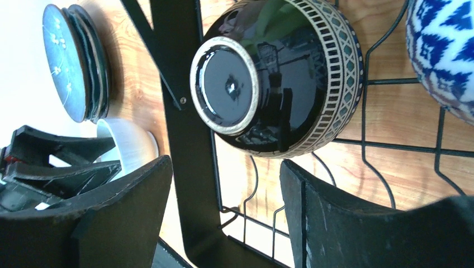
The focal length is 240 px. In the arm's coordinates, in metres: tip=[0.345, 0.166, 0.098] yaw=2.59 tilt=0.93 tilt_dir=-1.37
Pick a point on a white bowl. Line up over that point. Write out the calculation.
White bowl: at (135, 149)
Going straight down, the gripper lands at: (292, 135)
Gap right in the image ~ -0.212 m
Gap up in the image ~ -0.048 m
Image right, in the arm's axes = (cos(yaw), sin(yaw)) = (cos(2.59), sin(2.59)) = (-0.852, 0.524)
Image up, in the arm's axes = (-sin(yaw), cos(yaw)) = (-0.524, -0.852)
Move = gap right * image right + gap up * image up = -0.212 * (-0.852, 0.524) + (-0.048) * (-0.524, -0.852) = (0.206, -0.070) m
Goal = tip + move = (0.345, 0.166) + (0.206, -0.070) = (0.551, 0.096) m
Length of the move = sqrt(0.206**2 + (-0.070)**2) = 0.218 m
Lined up to begin with (within 0.02 m)? 0.218 >= 0.02, so no
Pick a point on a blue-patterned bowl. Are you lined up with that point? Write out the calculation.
Blue-patterned bowl: at (440, 19)
Going straight down, the gripper lands at: (292, 135)
Gap right in the image ~ 0.091 m
Gap up in the image ~ 0.071 m
Image right, in the arm's axes = (cos(yaw), sin(yaw)) = (cos(2.59), sin(2.59)) = (-0.852, 0.524)
Image up, in the arm's axes = (-sin(yaw), cos(yaw)) = (-0.524, -0.852)
Move = gap right * image right + gap up * image up = 0.091 * (-0.852, 0.524) + 0.071 * (-0.524, -0.852) = (-0.115, -0.013) m
Goal = tip + move = (0.345, 0.166) + (-0.115, -0.013) = (0.230, 0.153) m
Length of the move = sqrt((-0.115)**2 + (-0.013)**2) = 0.116 m
Lined up (within 0.02 m)? 0.116 >= 0.02, so no
